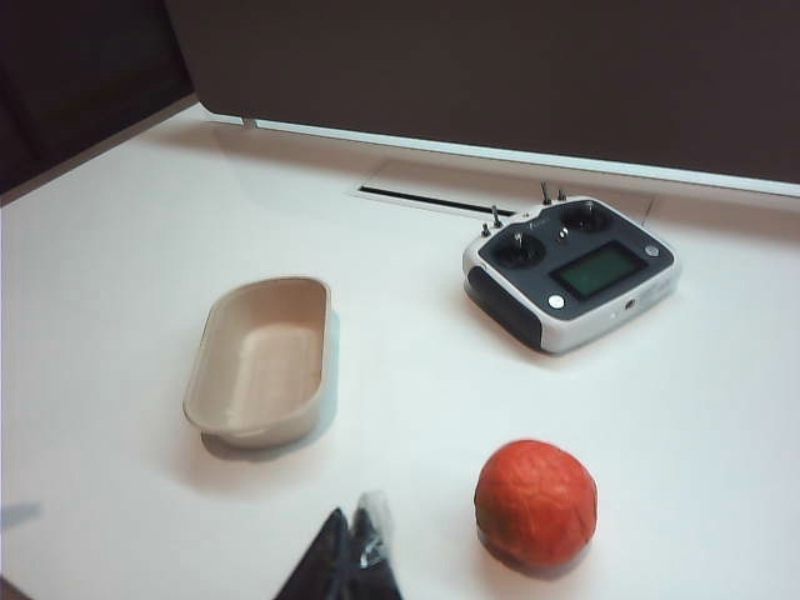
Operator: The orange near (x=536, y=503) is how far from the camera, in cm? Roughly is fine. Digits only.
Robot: 33
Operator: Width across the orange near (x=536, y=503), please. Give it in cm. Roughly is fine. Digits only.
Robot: 7
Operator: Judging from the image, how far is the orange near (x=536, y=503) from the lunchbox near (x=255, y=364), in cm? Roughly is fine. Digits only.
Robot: 31
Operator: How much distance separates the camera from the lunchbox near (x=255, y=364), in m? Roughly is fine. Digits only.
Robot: 0.54
